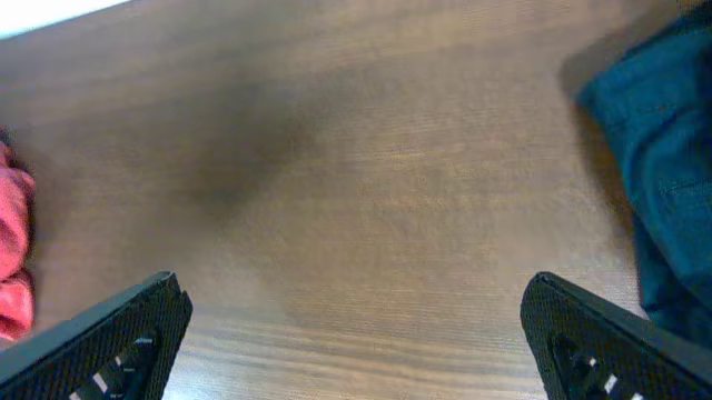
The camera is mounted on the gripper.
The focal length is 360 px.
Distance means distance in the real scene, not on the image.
range pixel (385, 269) to pixel (181, 156) ... 251mm.
distance from camera to pixel (203, 90) ... 392mm.
pixel (77, 71) depth estimate ... 467mm.
real distance pixel (485, 247) to pixel (203, 90) ... 328mm.
nearest to cam (pixel (399, 50)|pixel (485, 247)) ... Pixel (485, 247).
further back: pixel (181, 156) or pixel (385, 269) ... Pixel (181, 156).
d(pixel (218, 323), pixel (77, 71)) ... 391mm.
depth of pixel (218, 323) ... 337mm.
